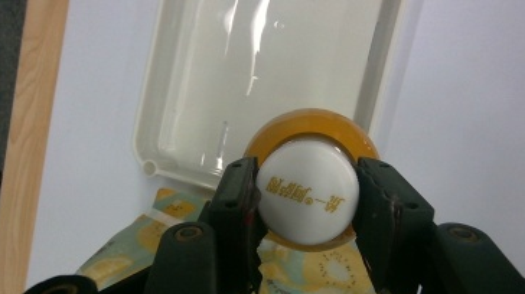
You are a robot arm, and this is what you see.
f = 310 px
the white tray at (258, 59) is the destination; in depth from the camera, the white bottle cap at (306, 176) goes farther
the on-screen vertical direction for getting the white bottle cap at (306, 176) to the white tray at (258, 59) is up
